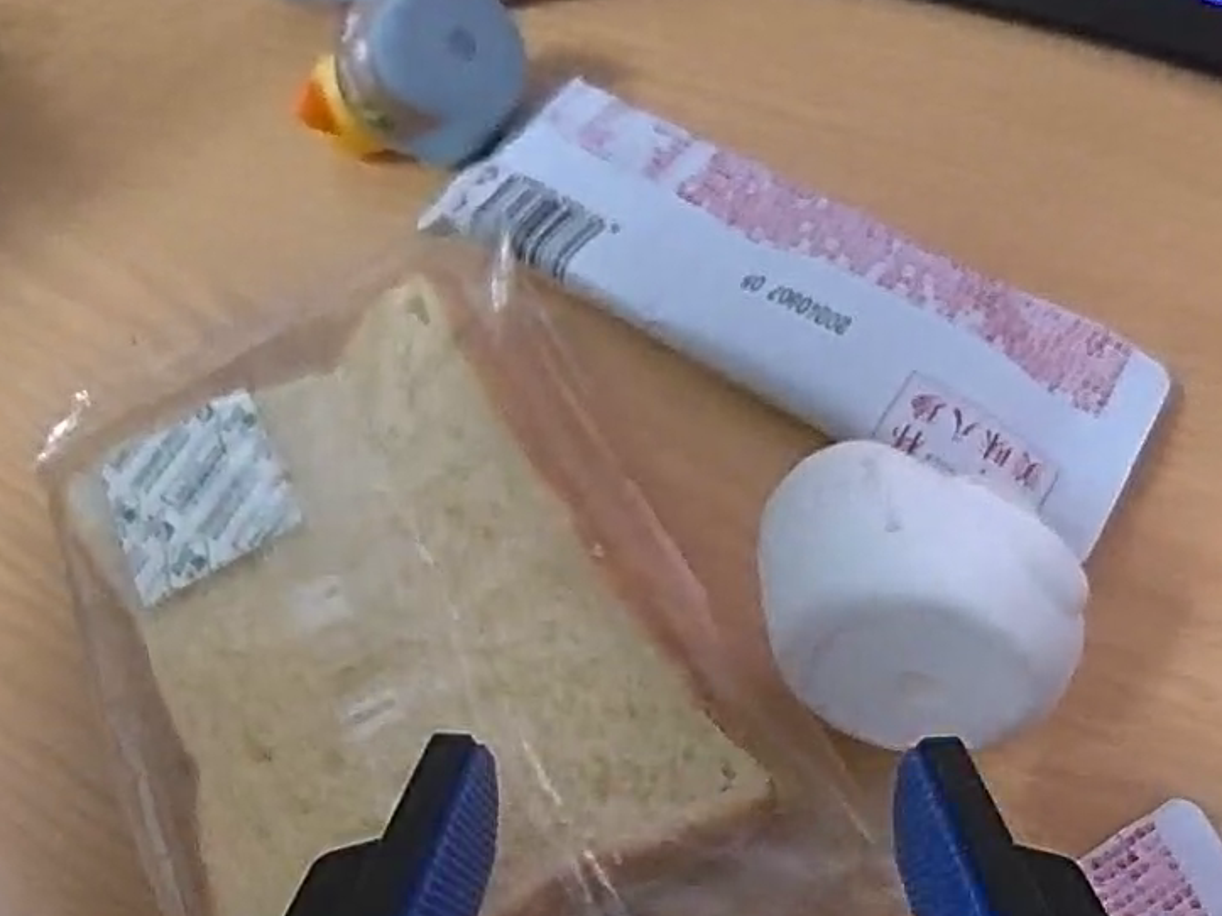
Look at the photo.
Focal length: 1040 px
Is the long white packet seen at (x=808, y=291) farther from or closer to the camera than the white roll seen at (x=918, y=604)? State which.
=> Farther
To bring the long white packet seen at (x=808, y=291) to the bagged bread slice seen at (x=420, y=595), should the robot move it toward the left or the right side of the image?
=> Left
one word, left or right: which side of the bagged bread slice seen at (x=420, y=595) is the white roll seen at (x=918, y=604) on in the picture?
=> Right
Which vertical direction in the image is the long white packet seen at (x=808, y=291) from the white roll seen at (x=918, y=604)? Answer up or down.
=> Up
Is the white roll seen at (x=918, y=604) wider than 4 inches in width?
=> No
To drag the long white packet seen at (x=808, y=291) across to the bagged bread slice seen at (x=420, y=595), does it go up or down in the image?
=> Down
